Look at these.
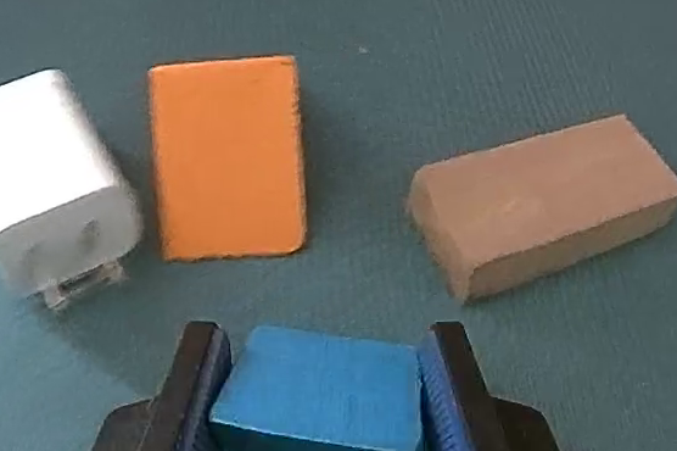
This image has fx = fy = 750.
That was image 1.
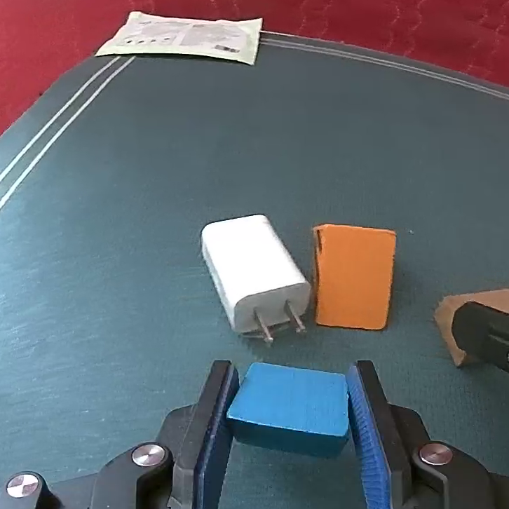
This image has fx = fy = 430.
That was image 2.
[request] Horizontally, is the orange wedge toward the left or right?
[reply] right
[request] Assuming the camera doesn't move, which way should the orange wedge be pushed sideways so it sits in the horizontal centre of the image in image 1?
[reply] right
